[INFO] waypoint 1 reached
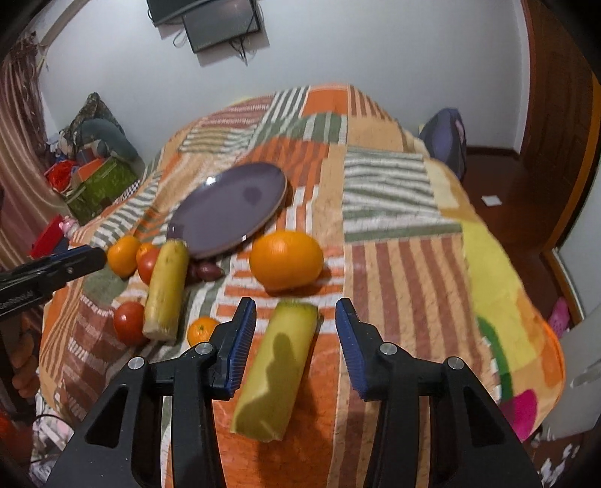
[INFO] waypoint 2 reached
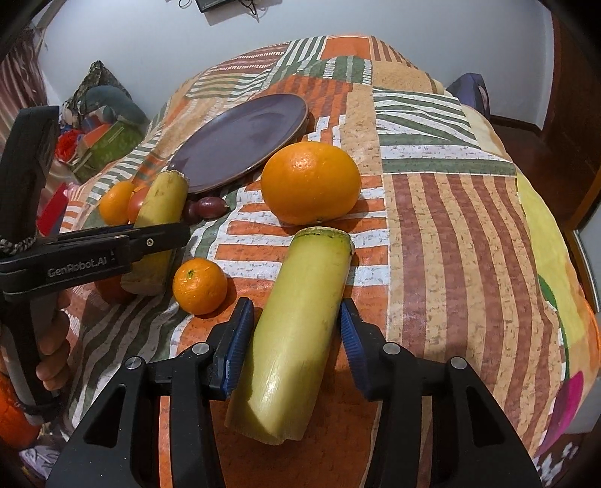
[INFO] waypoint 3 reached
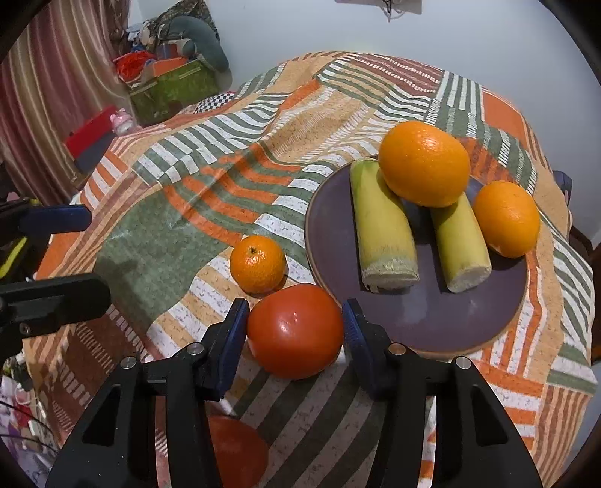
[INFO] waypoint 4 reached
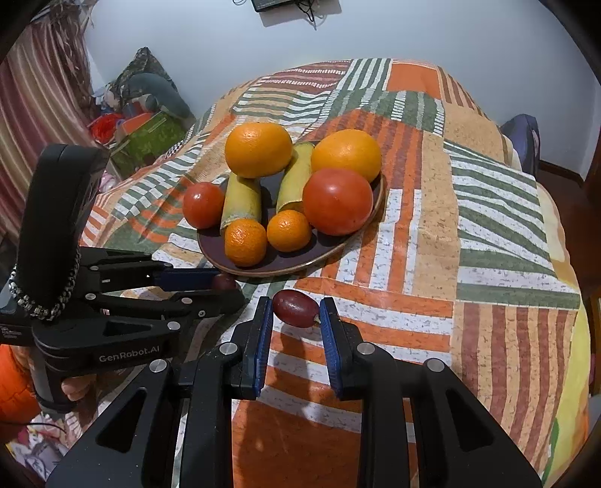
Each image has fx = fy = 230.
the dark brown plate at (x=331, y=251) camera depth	16.1 centimeters
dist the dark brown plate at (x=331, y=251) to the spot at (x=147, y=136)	156.2 centimeters
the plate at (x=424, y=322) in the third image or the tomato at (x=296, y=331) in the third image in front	the tomato
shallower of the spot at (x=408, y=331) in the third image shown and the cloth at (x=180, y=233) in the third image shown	the spot at (x=408, y=331) in the third image shown
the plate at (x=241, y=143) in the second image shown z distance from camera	24.9 centimeters
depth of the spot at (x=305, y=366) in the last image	12.8 centimeters
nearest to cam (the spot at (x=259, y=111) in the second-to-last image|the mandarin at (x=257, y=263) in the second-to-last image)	the mandarin at (x=257, y=263) in the second-to-last image
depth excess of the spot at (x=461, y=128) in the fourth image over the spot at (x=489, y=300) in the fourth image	14.4 centimeters
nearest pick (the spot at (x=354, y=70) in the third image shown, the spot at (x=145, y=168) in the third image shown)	the spot at (x=145, y=168) in the third image shown
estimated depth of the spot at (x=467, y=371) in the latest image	9.6 centimeters
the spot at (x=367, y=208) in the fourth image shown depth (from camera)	14.6 centimeters
